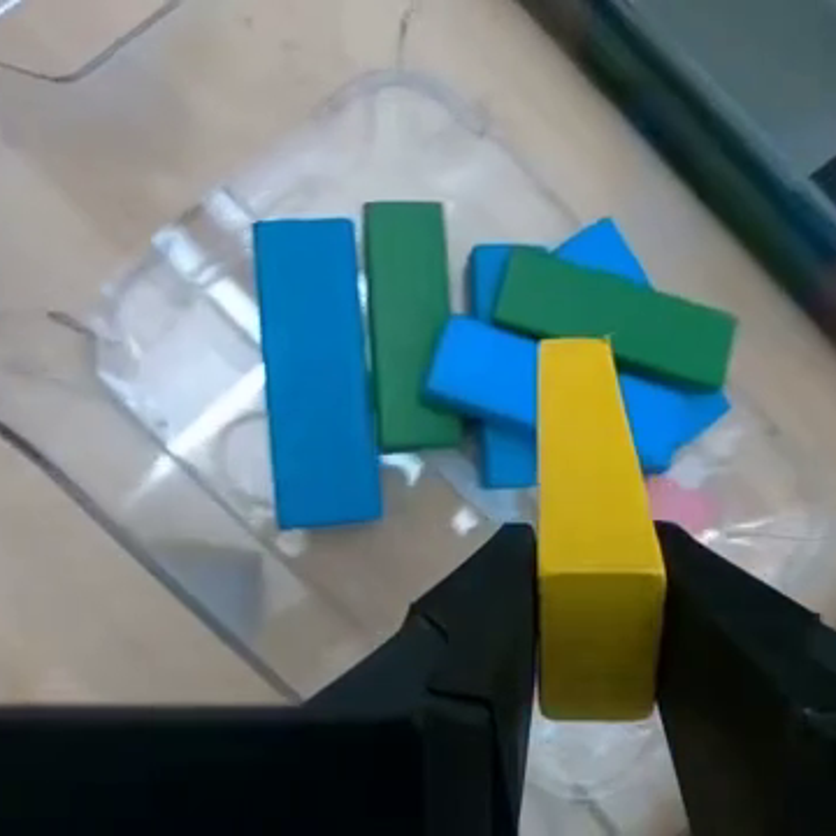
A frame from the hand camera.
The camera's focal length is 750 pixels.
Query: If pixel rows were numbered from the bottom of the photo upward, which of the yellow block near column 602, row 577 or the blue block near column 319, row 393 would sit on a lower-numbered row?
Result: the yellow block
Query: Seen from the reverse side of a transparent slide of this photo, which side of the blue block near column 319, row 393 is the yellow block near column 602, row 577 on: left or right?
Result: left
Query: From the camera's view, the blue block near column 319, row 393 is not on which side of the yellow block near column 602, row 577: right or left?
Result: right
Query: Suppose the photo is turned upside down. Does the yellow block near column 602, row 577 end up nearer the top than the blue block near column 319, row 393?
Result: yes
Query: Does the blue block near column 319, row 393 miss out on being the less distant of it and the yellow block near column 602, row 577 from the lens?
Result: yes
